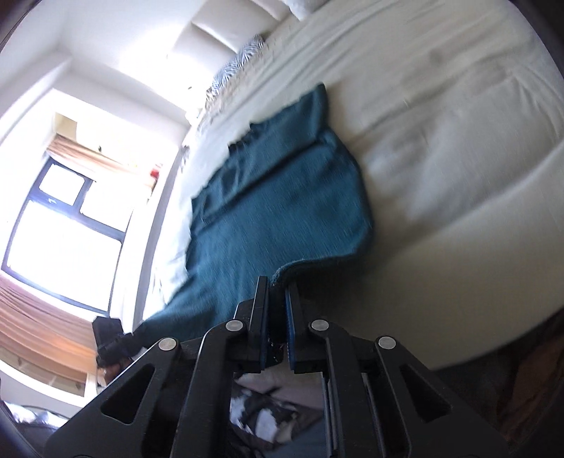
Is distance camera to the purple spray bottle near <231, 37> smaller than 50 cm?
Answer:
I can't see the purple spray bottle here.
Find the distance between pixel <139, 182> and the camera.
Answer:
Close to 237.3 cm.
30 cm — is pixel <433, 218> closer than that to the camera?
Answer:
yes
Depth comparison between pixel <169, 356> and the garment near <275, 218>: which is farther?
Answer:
It's the garment near <275, 218>.
